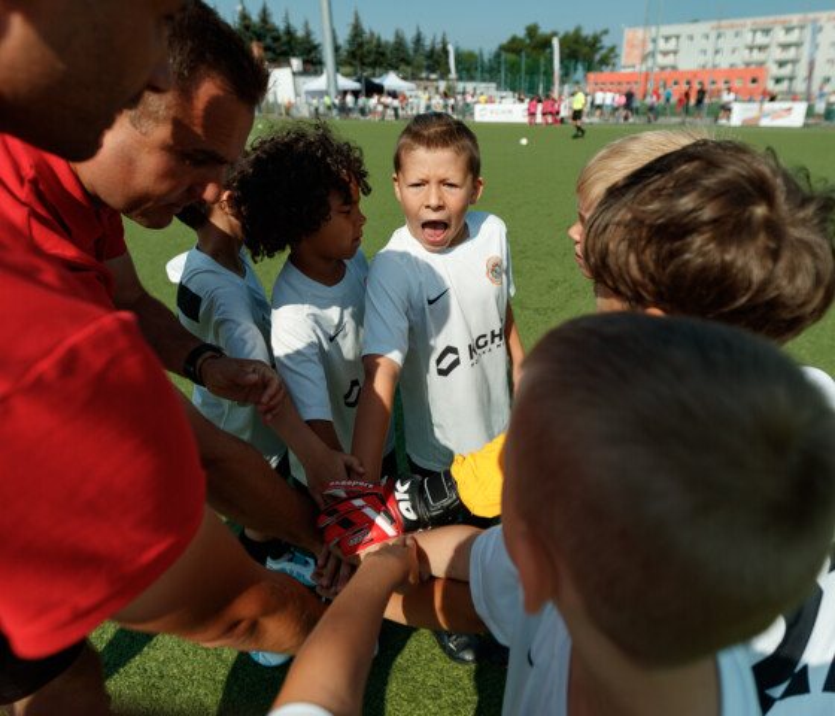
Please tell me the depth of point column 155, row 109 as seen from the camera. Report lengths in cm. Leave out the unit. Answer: 85.4
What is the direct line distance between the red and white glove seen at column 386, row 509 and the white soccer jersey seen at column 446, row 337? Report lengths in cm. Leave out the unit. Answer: 39.0
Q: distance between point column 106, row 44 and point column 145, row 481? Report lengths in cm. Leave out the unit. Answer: 37.3
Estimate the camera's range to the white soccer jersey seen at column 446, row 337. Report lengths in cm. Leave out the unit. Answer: 119.4
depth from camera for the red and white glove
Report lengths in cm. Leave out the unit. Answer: 89.7
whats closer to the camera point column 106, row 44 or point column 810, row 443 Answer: point column 810, row 443
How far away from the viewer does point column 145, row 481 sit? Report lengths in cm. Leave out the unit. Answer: 54.1
